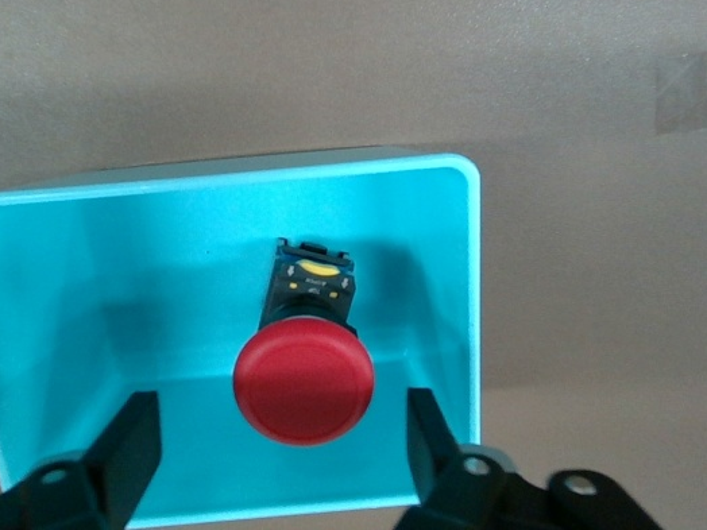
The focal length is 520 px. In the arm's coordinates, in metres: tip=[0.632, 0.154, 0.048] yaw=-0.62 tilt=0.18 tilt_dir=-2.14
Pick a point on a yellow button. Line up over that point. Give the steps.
Yellow button: pixel (315, 267)
Spot straight below the gripper: (284, 409)
Gap right in the picture ≈ 0.010 m
Gap up in the picture ≈ 0.041 m
Picture right, in the arm's axes = (cos(yaw), sin(yaw)) = (cos(-0.62), sin(-0.62)) = (0.814, -0.581)
Picture up, in the arm's axes = (-sin(yaw), cos(yaw)) = (0.581, 0.814)
Move = gap right · picture right + gap up · picture up = 0.010 · (0.814, -0.581) + 0.041 · (0.581, 0.814) = (0.032, 0.028) m
Target = tip + move = (0.632, 0.154) + (0.032, 0.028) = (0.664, 0.182) m
Length of the move = √(0.032² + 0.028²) = 0.043 m
Lined up before moving (within 0.02 m)? 0.043 ≥ 0.02, so no
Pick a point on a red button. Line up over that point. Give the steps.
Red button: pixel (302, 385)
Spot straight below the gripper: (284, 409)
Gap right in the picture ≈ 0.006 m
Gap up in the picture ≈ 0.023 m
Picture right, in the arm's axes = (cos(yaw), sin(yaw)) = (cos(-0.62), sin(-0.62)) = (0.814, -0.581)
Picture up, in the arm's axes = (-sin(yaw), cos(yaw)) = (0.581, 0.814)
Move = gap right · picture right + gap up · picture up = 0.006 · (0.814, -0.581) + 0.023 · (0.581, 0.814) = (0.018, 0.015) m
Target = tip + move = (0.632, 0.154) + (0.018, 0.015) = (0.650, 0.169) m
Length of the move = √(0.018² + 0.015²) = 0.023 m
Lined up before moving (within 0.02 m)? 0.023 ≥ 0.02, so no
